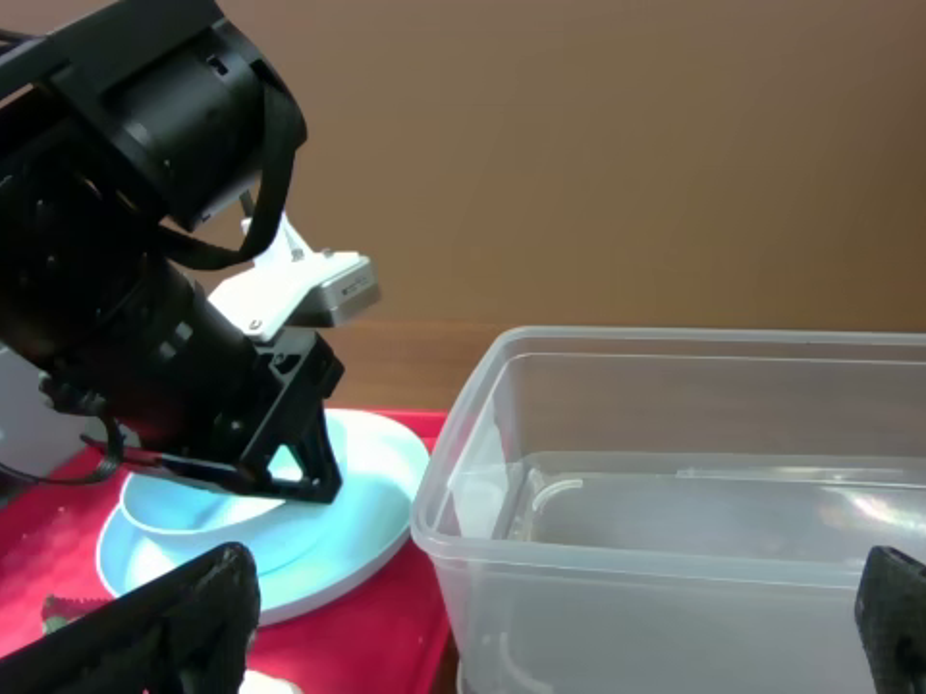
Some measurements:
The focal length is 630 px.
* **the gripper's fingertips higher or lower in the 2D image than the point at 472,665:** higher
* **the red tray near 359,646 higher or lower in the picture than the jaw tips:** lower
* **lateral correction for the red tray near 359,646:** left
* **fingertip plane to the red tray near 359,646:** 139 mm
